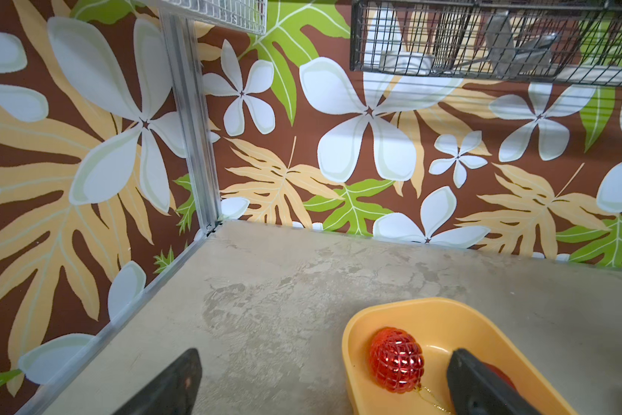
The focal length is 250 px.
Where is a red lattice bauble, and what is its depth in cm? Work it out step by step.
Location: (396, 362)
Opposite edges: (368, 354), (423, 366)
Apparent size = √((423 - 368)² + (366 - 354)²) = 56 px
Physical size ≈ 5.3 cm
Depth = focal length × physical size / apparent size = 250 × 5.3 / 56 = 23.7 cm
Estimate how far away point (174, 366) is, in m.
0.081
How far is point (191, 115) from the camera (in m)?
0.456
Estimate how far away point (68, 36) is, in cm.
27.2
